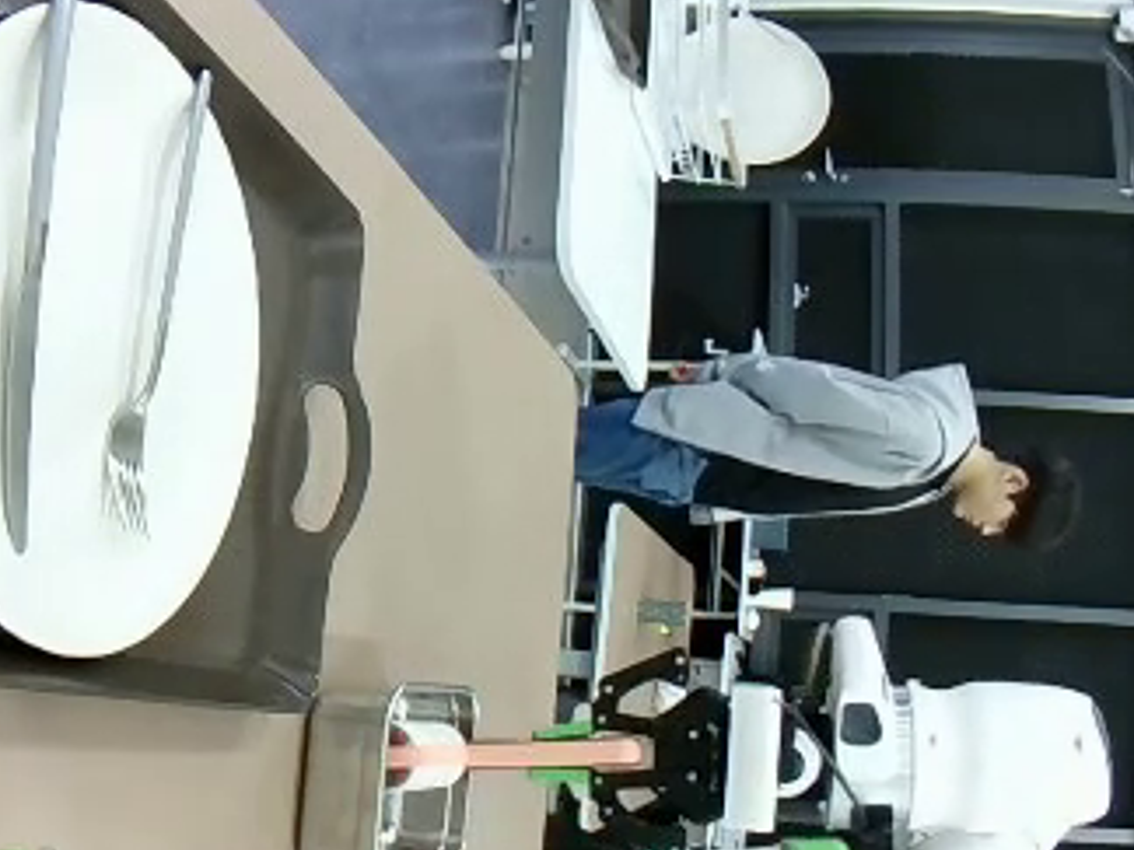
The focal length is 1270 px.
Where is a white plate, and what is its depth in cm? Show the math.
Position in the image: (92, 592)
Edge pixels: (71, 43), (71, 655)
Span in the image = 655 − 43 = 612 px
Real span ≈ 23.7 cm
Distance from the camera = focal length × real span ÷ span in the image = 1270 × 23.7 ÷ 612 = 49.2 cm
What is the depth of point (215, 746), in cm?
63.4
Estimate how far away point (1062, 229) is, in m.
4.073
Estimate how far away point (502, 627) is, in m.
1.132
